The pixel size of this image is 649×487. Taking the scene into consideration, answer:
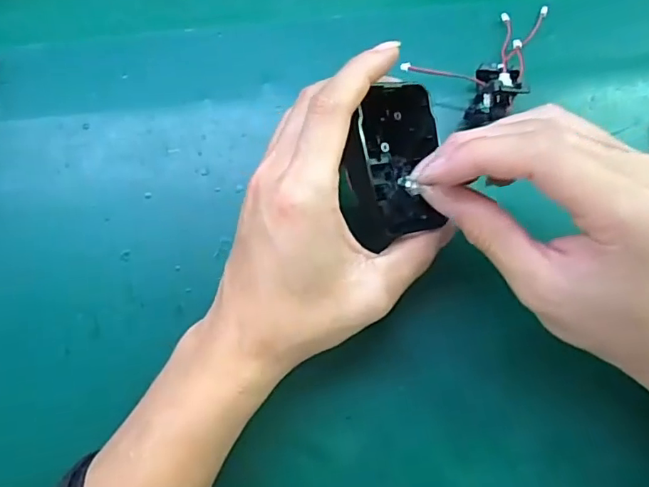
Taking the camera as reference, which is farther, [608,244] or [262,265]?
[262,265]

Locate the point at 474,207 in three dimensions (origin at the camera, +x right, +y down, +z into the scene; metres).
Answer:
(0.062, -0.016, 0.229)

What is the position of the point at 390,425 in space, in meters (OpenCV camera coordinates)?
(0.034, 0.093, 0.298)

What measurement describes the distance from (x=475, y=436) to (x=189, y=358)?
6.10 inches

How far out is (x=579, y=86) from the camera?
322 millimetres

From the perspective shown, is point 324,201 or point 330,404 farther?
point 330,404

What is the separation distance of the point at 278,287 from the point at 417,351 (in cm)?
10.1

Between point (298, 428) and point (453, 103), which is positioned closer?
point (298, 428)

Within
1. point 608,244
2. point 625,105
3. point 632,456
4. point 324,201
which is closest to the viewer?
point 608,244

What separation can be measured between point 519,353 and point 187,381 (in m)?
0.17

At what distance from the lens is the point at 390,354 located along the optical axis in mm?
295

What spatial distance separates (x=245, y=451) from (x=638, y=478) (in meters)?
0.19

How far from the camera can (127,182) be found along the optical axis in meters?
0.31

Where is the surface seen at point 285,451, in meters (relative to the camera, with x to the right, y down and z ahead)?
(-0.020, 0.102, 0.286)

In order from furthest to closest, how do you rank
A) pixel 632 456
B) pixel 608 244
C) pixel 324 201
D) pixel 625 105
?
pixel 625 105 > pixel 632 456 > pixel 324 201 > pixel 608 244

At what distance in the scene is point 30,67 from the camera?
1.072 feet

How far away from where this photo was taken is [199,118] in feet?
1.04

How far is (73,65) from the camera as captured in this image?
1.071 feet

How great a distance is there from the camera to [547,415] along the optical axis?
0.29m

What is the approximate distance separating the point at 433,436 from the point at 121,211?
0.694ft

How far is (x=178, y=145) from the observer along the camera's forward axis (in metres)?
0.32

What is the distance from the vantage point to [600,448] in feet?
0.94

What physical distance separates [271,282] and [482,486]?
166 millimetres
